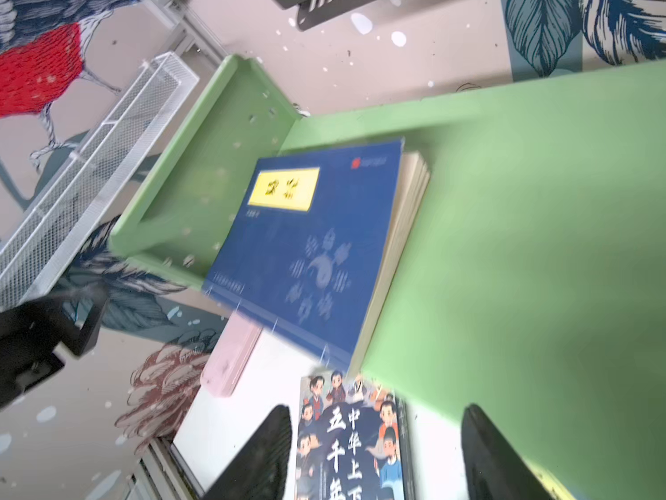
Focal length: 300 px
> how far left-right is the cartoon book at (352, 447) relative to the hand
Options: left: 1.1 inches | right: 1.1 inches
left: 1.1 inches
> My hand camera: how far up or down to the cartoon book at (352, 447) from my aim?
Options: up: 12.6 inches | down: 12.6 inches
down: 12.6 inches
> How far does the hand have to reach forward to get level with the cartoon book at (352, 447)?
Options: 10.5 inches | 7.3 inches
7.3 inches
